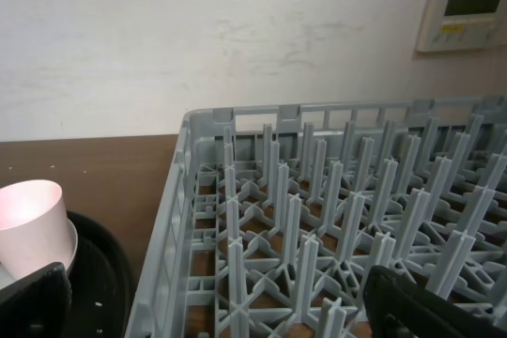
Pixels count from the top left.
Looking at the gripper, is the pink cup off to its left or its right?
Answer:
Left.
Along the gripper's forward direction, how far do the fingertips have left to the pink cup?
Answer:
14.2 centimeters.
